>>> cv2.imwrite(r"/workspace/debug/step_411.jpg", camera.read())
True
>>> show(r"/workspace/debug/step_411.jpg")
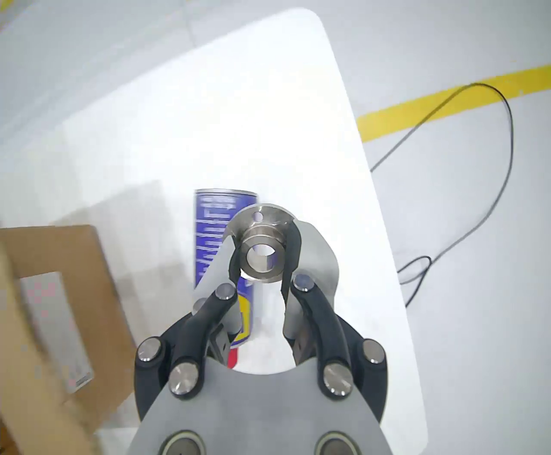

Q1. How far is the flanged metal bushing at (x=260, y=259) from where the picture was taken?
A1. It's about 13.2 centimetres away.

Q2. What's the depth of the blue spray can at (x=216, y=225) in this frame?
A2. I'd say 19.5 centimetres.

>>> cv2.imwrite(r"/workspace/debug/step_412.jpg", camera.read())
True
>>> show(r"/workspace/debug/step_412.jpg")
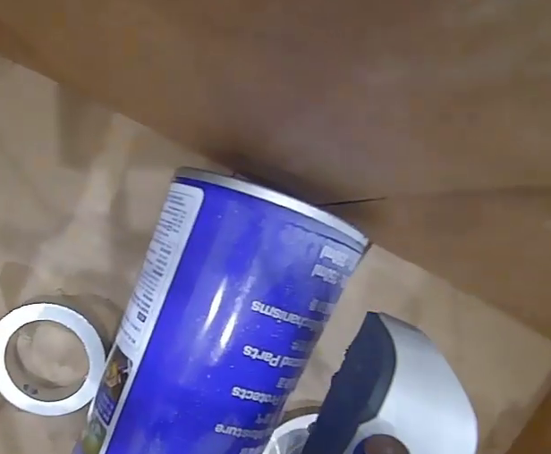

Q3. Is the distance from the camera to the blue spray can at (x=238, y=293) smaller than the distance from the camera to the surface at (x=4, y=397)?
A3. Yep.

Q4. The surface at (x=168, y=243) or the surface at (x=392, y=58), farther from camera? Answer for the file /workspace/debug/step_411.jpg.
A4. The surface at (x=392, y=58), I'd say.

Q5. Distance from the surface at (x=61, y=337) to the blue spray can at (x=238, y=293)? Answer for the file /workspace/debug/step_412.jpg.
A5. About 9.6 centimetres, straight-line.

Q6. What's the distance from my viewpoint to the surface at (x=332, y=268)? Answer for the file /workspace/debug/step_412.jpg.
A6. I'd say 13.8 centimetres.

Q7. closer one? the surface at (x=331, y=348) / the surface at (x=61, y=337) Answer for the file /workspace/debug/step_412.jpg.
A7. The surface at (x=61, y=337) sits closer.

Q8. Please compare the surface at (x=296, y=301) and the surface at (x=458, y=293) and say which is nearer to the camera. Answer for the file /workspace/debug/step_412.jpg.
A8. The surface at (x=296, y=301), by the look of it.

